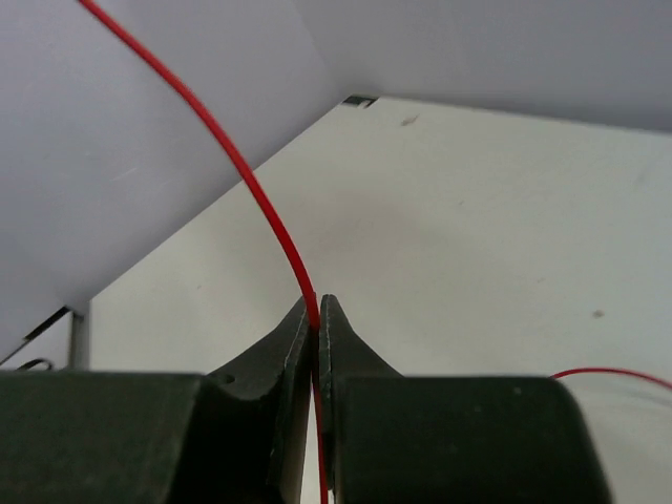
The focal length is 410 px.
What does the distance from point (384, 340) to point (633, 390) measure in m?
0.198

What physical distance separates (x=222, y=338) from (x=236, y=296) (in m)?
0.071

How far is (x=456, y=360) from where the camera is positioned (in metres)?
0.346

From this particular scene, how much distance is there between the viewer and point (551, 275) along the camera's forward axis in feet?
1.172

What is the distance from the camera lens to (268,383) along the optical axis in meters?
0.070

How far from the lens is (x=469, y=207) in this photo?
0.469m

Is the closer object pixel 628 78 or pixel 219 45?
pixel 628 78

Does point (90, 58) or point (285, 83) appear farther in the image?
point (285, 83)

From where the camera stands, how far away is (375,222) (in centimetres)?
53.7

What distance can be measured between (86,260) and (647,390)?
0.895 m

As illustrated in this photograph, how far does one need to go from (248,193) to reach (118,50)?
329 millimetres

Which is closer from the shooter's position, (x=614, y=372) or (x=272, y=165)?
(x=614, y=372)

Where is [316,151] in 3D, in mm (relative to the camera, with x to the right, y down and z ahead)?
(-38, -203, 783)

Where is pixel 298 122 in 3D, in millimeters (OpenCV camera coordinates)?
(-84, -303, 915)

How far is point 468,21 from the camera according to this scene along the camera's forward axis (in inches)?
20.76

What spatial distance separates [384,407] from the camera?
0.106ft

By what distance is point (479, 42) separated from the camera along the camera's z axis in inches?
21.25

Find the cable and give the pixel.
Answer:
(247, 180)
